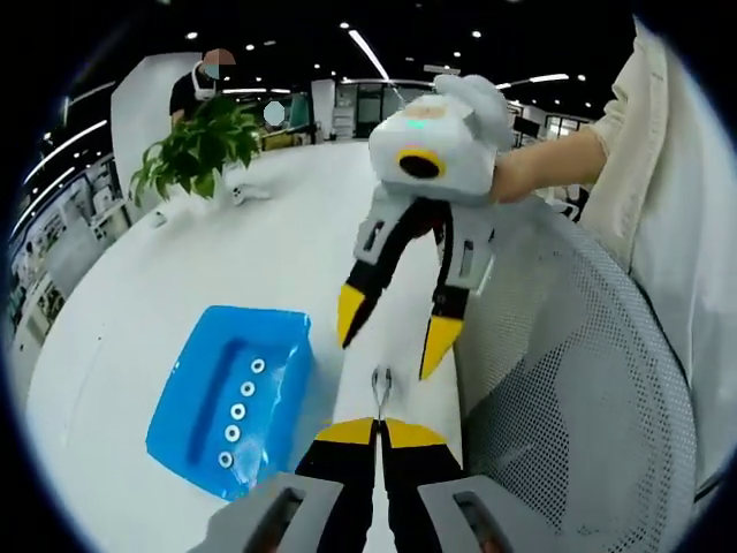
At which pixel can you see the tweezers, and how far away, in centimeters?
(380, 389), 21.2 centimeters

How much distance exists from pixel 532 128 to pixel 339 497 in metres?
4.443

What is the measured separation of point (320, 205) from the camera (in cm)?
51.4

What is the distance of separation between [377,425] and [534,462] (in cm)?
15.2

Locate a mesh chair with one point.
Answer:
(576, 415)

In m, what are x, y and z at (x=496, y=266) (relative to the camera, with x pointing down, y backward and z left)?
(-0.040, -0.268, -0.138)

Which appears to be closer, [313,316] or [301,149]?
[313,316]

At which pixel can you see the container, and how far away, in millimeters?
(190, 404), 157 millimeters

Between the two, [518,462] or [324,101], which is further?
[324,101]

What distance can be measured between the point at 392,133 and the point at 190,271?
0.422 meters

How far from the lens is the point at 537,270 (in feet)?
0.714

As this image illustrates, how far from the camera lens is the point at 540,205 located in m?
0.213

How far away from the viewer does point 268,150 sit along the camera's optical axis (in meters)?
1.348

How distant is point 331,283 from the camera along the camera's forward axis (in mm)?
316

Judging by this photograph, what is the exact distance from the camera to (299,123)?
51.28 inches

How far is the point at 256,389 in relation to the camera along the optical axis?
0.652 ft

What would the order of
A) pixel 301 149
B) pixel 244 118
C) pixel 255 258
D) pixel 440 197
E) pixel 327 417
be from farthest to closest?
pixel 301 149, pixel 244 118, pixel 255 258, pixel 327 417, pixel 440 197

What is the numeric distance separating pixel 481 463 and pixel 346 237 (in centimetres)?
37.9

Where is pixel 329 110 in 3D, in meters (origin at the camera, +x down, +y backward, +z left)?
(-4.140, -4.013, 1.139)

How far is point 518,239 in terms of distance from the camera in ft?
0.796
